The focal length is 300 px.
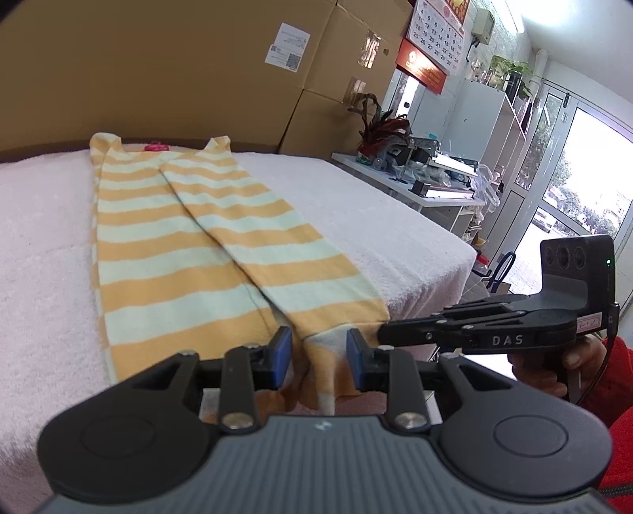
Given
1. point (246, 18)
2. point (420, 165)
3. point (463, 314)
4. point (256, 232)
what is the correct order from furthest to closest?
point (420, 165) > point (246, 18) > point (256, 232) > point (463, 314)

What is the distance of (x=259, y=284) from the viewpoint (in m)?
0.191

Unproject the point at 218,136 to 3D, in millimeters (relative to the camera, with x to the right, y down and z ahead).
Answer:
(-206, -246, 505)

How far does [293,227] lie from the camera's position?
0.933 ft

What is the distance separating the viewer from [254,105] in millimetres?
507

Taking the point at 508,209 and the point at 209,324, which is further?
the point at 508,209

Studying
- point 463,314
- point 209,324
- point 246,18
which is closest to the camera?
point 209,324

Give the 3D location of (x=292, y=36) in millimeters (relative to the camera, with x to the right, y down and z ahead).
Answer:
(-65, -444, 448)

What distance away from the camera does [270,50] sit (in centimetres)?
44.2

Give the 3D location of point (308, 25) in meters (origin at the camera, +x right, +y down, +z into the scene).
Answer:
(-0.034, -0.479, 0.449)

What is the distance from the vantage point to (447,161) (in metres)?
0.700

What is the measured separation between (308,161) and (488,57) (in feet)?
3.997

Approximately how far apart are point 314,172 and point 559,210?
2.192 m

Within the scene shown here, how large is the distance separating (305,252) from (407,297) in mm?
105

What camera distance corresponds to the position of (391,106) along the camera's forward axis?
0.851m

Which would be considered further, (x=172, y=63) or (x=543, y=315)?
(x=172, y=63)

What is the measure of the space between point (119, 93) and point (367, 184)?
1.616ft

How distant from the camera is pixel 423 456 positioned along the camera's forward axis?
4.5 cm

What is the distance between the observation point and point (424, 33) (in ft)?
2.238

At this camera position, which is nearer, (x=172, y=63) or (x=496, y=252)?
(x=172, y=63)

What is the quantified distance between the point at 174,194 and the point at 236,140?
32.5cm

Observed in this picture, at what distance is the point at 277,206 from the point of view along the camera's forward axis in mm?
311

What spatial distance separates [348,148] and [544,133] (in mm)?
1952
